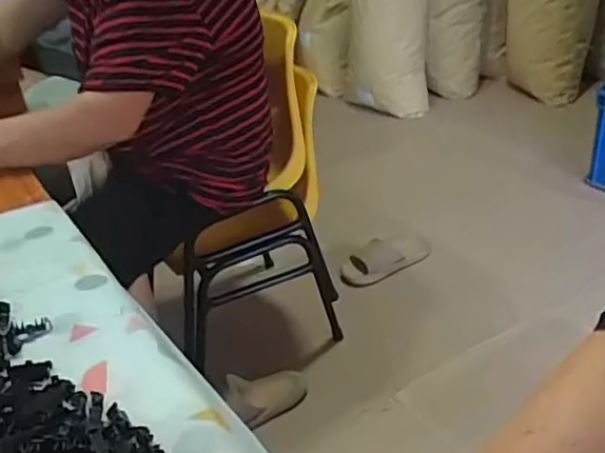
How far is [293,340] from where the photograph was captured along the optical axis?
4.527 feet

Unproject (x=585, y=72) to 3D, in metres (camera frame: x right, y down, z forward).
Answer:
(1.014, -0.553, 2.183)

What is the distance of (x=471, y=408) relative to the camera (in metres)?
1.301

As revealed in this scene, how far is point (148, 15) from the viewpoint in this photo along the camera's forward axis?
0.874 m

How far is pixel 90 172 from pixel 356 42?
51.89 inches

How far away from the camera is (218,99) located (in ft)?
3.341

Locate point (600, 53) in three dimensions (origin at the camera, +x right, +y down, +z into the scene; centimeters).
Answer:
(106.3, -61.9, 217.5)

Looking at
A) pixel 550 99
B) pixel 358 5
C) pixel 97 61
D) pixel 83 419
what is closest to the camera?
pixel 83 419

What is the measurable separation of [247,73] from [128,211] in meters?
0.314

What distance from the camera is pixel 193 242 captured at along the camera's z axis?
1110mm

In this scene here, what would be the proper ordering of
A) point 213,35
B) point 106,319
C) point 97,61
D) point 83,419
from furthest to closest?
point 213,35
point 97,61
point 106,319
point 83,419

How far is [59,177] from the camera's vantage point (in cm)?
100.7

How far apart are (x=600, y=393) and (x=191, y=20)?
2.578ft

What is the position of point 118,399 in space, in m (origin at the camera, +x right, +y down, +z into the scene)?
(-0.141, 0.133, 0.469)

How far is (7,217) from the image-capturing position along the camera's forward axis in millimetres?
715

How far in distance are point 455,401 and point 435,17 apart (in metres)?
1.299

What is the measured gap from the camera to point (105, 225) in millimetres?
1080

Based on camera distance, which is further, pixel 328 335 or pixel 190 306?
pixel 328 335

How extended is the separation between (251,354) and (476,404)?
1.634 ft

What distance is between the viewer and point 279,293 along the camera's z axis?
128.4 cm

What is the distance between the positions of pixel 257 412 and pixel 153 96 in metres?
0.636

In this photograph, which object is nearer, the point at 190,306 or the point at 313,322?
the point at 190,306
